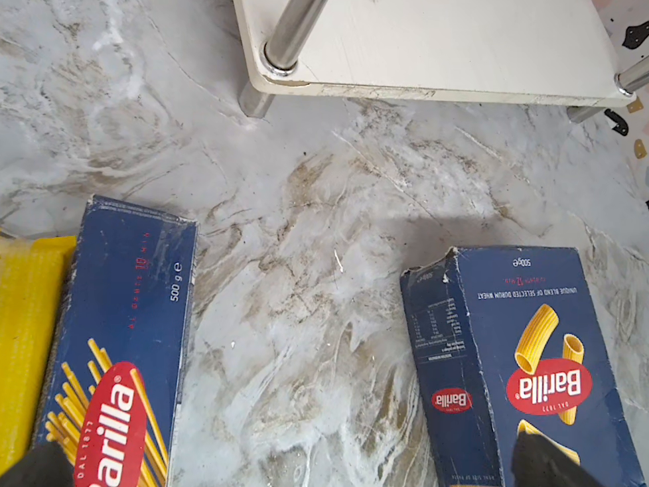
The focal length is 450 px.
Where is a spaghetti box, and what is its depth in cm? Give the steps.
Location: (498, 306)
Edges: (429, 431), (612, 375)
Span in the image = √((612 - 429)² + (431 - 375)²) = 191 px
True span ≈ 15.3 cm
Distance = focal length × true span / span in the image = 450 × 15.3 / 191 = 36.0 cm
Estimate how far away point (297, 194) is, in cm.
37.6
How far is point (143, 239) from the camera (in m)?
0.279
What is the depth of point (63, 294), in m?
0.268
